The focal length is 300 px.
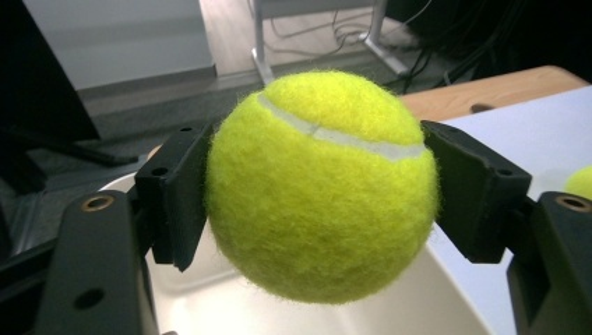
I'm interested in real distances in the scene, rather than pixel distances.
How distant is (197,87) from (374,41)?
3.857 feet

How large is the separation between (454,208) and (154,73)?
1.856 meters

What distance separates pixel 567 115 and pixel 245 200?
62.3 centimetres

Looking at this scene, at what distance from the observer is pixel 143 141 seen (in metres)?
1.426

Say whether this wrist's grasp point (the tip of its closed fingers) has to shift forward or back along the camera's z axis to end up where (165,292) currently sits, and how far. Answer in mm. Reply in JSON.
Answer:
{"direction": "forward", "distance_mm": 170}

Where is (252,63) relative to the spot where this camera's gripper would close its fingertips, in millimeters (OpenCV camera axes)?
(-280, -650, 1796)

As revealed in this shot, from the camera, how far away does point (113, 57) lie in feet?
5.064

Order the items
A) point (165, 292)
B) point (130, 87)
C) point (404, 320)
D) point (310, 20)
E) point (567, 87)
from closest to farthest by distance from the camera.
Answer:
1. point (404, 320)
2. point (165, 292)
3. point (567, 87)
4. point (130, 87)
5. point (310, 20)

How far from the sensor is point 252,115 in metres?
0.066

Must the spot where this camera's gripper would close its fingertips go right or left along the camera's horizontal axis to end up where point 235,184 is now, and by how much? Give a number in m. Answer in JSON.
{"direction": "left", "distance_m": 0.018}

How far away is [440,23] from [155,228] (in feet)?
6.768

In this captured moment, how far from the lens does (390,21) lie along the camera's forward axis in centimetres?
229.0

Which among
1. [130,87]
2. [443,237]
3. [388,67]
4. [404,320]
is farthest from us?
[388,67]

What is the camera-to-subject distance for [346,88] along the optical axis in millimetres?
63

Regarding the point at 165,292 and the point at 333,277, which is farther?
the point at 165,292

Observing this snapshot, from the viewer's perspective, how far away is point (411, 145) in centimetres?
6.4

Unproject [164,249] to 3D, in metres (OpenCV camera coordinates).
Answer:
(-0.034, 0.021, 0.079)

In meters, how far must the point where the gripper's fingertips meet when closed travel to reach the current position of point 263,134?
0.048

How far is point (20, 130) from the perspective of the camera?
1.126 m

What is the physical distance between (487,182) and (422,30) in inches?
83.39

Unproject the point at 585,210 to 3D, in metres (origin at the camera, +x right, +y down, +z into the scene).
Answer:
(0.065, 0.010, 0.067)

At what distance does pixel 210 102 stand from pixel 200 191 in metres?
1.635

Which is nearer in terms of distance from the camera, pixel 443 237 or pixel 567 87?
pixel 443 237

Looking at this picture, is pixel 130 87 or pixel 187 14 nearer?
pixel 187 14

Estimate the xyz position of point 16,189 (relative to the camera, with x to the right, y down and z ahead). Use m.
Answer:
(-1.105, 0.086, 1.188)

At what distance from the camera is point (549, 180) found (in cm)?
39.0

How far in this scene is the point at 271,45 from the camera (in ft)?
6.748
